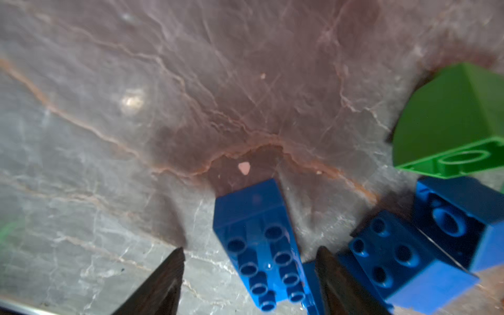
Q1. sideways + vertical offset from gripper axis to the long blue brick at (x=256, y=239)
A1. right 0.3 centimetres, then up 2.5 centimetres

Q2. Find the distance between the long blue brick at (x=256, y=239) and the camera.
A2. 7.5 centimetres

Q3. what sideways move puts the gripper in line with the chunky blue brick at (x=403, y=259)?
A3. right 7.4 centimetres

